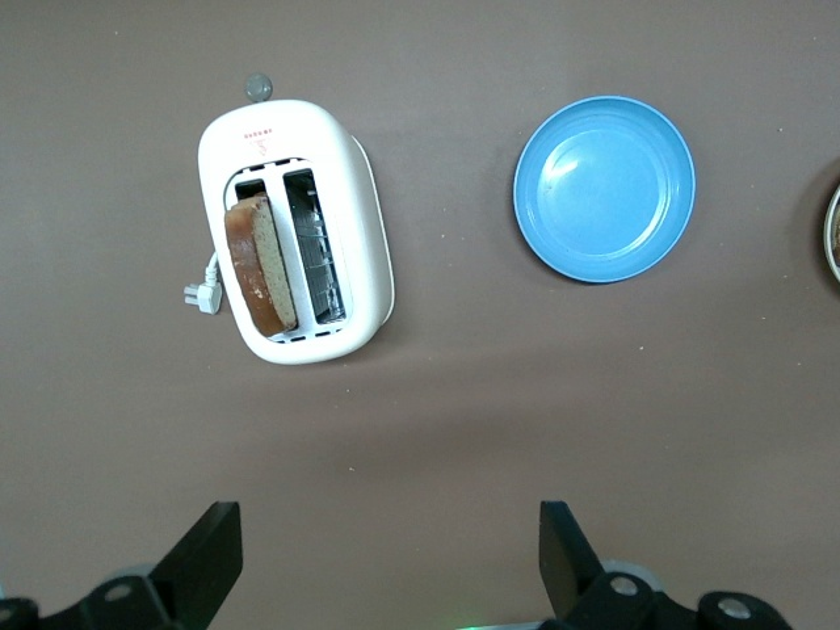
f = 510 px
### If the gripper and the toaster at (284, 150) were listed in the camera's left-to-right order, would the toaster at (284, 150) come last?
no

### In which direction, right or left, would the slice at (250, 222) travel across the frame if it were brought toward the middle?
right

### If the camera rolled a full turn around its lens axis, which side of the image would the toaster at (284, 150) be on, left or right?
left

